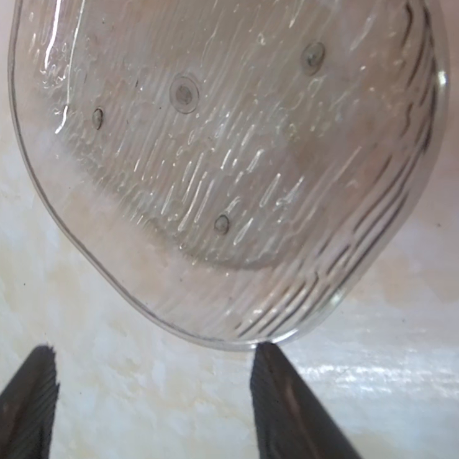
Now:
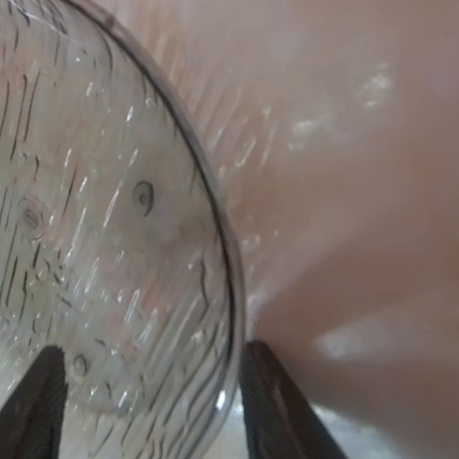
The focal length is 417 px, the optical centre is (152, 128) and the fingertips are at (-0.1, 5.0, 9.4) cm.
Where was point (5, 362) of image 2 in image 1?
[140, 232]
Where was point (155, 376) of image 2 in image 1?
[303, 224]
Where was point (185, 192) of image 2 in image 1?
[361, 46]
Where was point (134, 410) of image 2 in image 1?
[278, 257]
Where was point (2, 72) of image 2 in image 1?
out of view
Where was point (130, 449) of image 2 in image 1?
[275, 287]
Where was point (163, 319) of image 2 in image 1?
[316, 173]
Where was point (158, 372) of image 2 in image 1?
[307, 220]
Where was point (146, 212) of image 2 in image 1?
[313, 72]
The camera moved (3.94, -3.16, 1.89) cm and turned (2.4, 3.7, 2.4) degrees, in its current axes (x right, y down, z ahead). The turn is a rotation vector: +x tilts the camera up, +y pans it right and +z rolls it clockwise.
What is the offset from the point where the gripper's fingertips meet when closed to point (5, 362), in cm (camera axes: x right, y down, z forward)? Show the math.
Same point in image 1: (140, 232)
Lens distortion: small
Corrected for the turn = (140, 232) rotated by (-2.4, -3.7, -2.4) degrees = (117, 252)
Shift in x = 117 - 5 = 112 px
Pixels from centre = 117 - 152 = -35 px
Depth = (focal length × move right - pixels from centre × move ahead) / shift = (417 × 3.94 - (-35) × 1.89) / 112 = (1642.98 - (-66.15)) / 112 = 1709.13 / 112 = 15.3 cm
Right of the camera ≈ -5.4 cm
Down from the camera ≈ 8.1 cm
Offset = (right, down, depth) - fingertips = (-5.4, 8.1, 15.3) - (-0.1, 5.0, 9.4) = (-5.3, 3.1, 5.9) cm
Between the fingers? no
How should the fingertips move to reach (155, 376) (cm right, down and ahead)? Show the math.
Same point in image 1: (303, 224)
Lens distortion: small
Corrected for the turn = (303, 224) rotated by (-2.4, -3.7, -2.4) degrees = (279, 235)
Shift in y = 235 - 376 = -141 px
Pixels from centre = 235 - 128 = 107 px
Depth = (focal length × move down - pixels from centre × move ahead) / shift = (417 × (-3.16) - 107 × 1.89) / (-141) = (-1317.72 - 202.23) / (-141) = -1519.95 / (-141) = 10.8 cm
Right of the camera ≈ 0.1 cm
Down from the camera ≈ 6.0 cm
Offset = (right, down, depth) - fingertips = (0.1, 6.0, 10.8) - (-0.1, 5.0, 9.4) = (0.2, 1.0, 1.4) cm
Between the fingers? maybe
